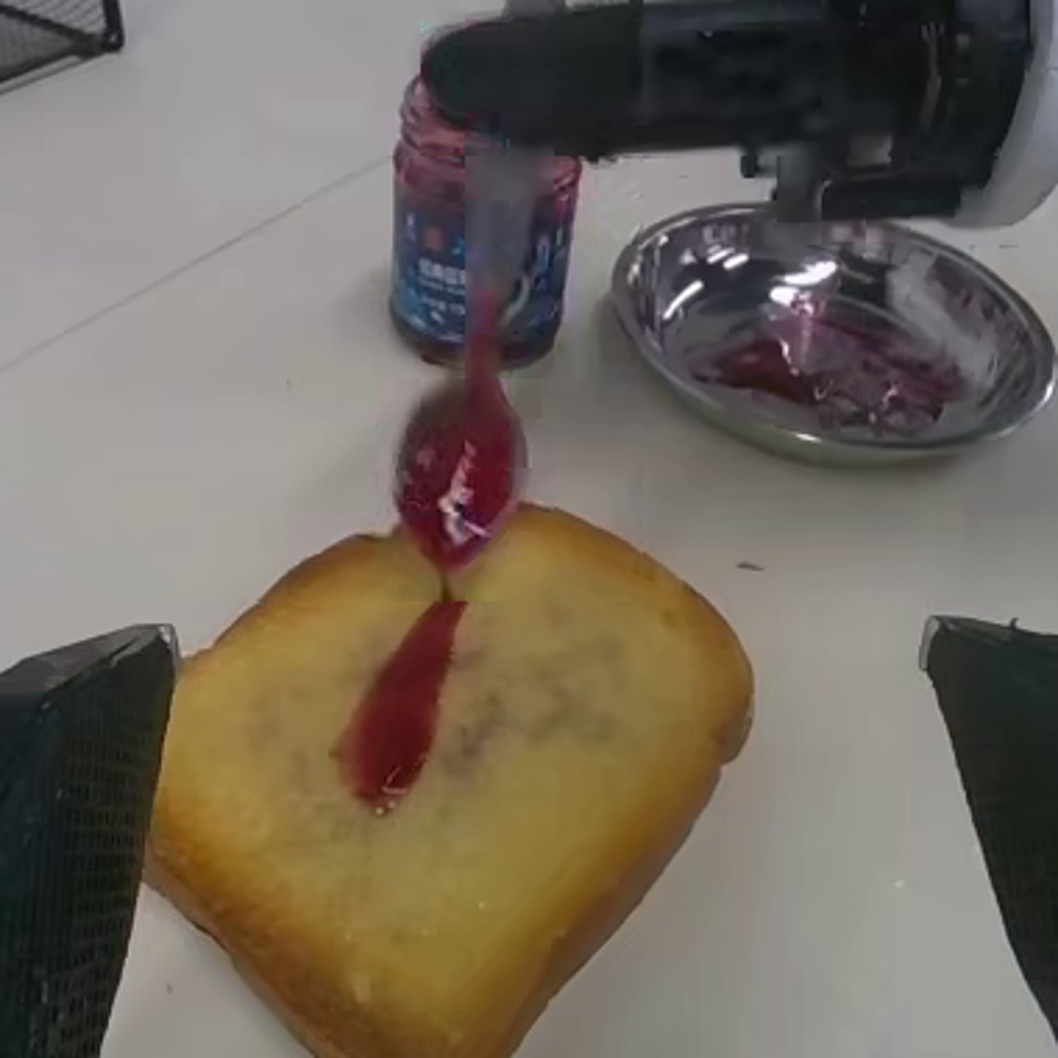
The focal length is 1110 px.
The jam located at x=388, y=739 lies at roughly 22.4 centimetres from the camera.
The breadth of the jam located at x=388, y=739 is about 1.5 centimetres.
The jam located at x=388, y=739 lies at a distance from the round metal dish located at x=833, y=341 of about 22.2 centimetres.
